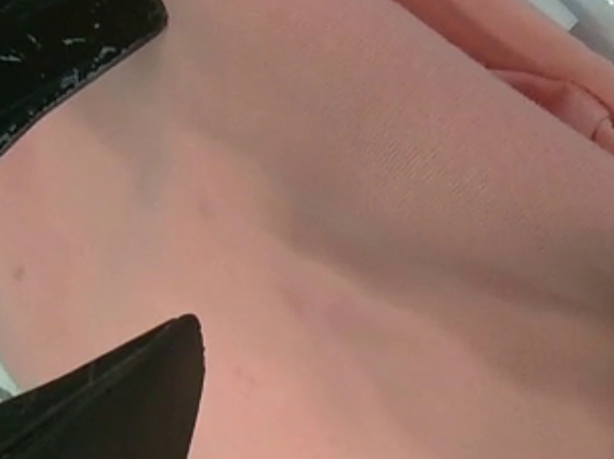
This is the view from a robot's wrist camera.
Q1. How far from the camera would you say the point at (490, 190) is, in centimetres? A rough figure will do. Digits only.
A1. 13

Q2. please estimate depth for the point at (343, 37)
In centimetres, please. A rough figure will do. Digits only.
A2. 13

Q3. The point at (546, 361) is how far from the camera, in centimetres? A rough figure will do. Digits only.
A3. 15

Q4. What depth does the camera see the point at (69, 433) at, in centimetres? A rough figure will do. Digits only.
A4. 10

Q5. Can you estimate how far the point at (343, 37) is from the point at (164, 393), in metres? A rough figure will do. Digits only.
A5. 0.06

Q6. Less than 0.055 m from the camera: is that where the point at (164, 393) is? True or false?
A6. false

